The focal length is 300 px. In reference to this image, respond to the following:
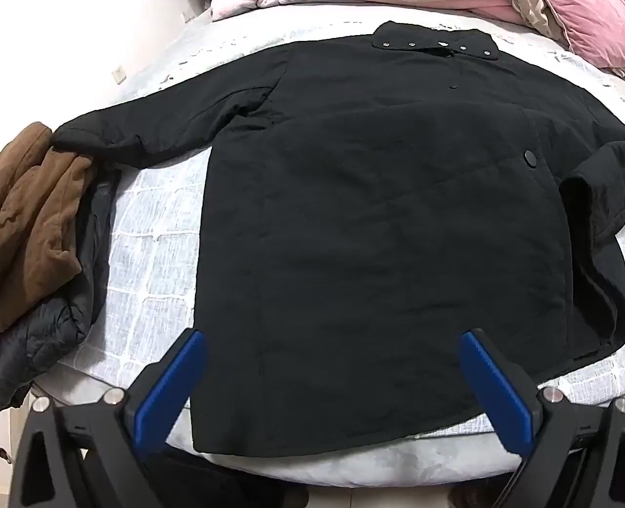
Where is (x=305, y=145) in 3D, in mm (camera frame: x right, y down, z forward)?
(-8, -107, 282)

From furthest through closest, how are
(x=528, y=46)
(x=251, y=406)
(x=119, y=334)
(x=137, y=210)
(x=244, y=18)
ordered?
(x=244, y=18) > (x=528, y=46) > (x=137, y=210) > (x=119, y=334) > (x=251, y=406)

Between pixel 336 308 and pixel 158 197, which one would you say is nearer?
pixel 336 308

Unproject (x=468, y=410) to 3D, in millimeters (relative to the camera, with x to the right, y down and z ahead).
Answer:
(100, 103, 157)

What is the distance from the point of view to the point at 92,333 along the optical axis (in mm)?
253

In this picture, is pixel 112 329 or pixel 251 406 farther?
pixel 112 329

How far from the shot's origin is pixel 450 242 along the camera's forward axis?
0.198m

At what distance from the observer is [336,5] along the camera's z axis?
681 millimetres

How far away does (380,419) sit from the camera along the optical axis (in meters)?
0.165

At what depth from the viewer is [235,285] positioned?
24.1 cm

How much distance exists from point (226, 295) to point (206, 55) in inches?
26.67

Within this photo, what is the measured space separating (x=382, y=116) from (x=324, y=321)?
0.179 meters

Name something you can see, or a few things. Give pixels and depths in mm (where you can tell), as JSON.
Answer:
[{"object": "brown garment", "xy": [17, 234]}, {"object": "large black jacket", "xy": [368, 214], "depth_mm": 234}]

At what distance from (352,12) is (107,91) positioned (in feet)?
4.418

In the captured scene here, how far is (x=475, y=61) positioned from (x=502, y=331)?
0.460m

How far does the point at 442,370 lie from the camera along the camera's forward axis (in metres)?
0.171

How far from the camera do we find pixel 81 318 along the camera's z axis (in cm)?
21.0

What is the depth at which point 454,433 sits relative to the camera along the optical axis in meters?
0.155
